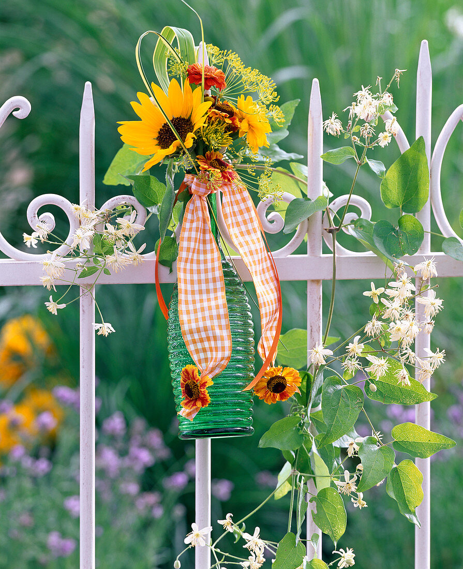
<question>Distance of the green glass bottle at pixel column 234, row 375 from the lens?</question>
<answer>approximately 71.2 cm</answer>
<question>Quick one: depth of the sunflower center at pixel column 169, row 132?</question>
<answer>approximately 69.1 cm</answer>
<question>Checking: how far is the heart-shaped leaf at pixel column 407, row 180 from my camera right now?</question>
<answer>approximately 75.6 cm</answer>
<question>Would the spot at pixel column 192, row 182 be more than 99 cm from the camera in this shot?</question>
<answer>no</answer>
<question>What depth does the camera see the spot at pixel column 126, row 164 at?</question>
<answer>approximately 78.8 cm</answer>
